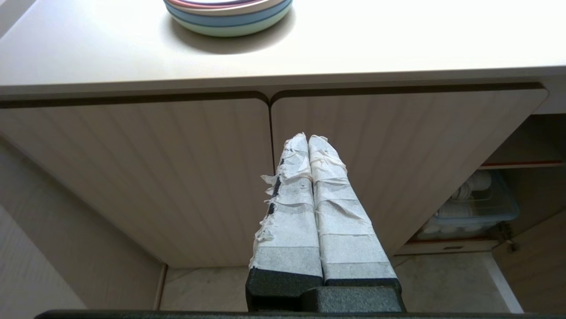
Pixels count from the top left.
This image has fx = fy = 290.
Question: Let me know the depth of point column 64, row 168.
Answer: 53.3 cm

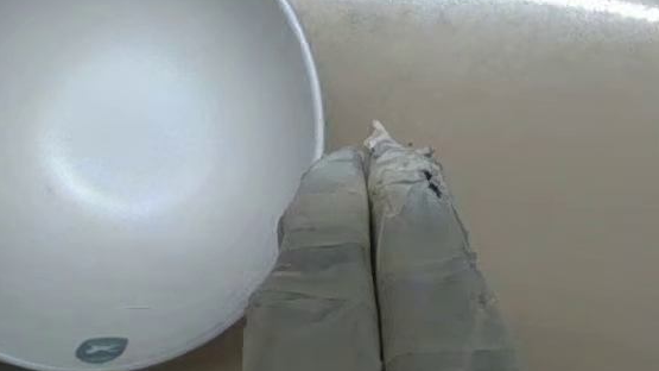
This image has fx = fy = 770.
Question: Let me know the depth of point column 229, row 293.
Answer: 19.6 cm

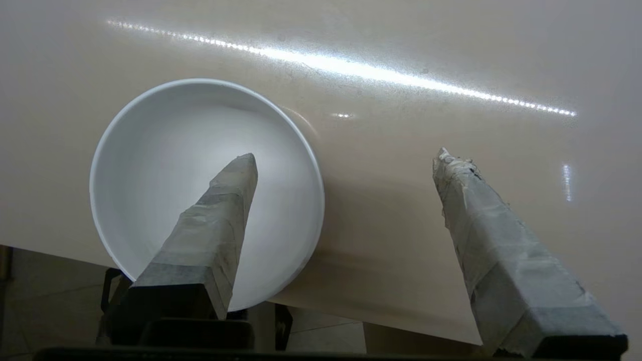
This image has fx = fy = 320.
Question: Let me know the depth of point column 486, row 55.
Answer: 19.4 cm

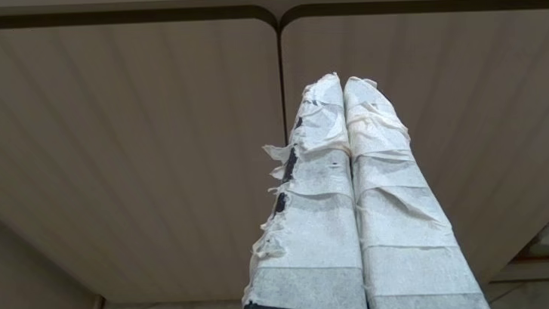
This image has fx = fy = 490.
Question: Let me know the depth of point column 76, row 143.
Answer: 56.0 cm

